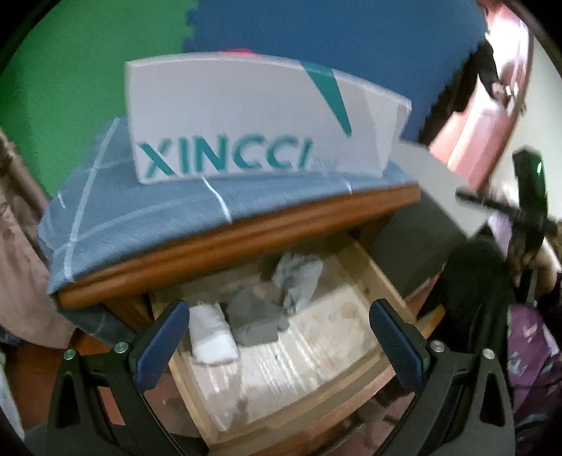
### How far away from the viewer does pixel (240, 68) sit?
113 mm.

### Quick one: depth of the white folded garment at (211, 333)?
267 mm.

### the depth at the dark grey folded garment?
332 mm.

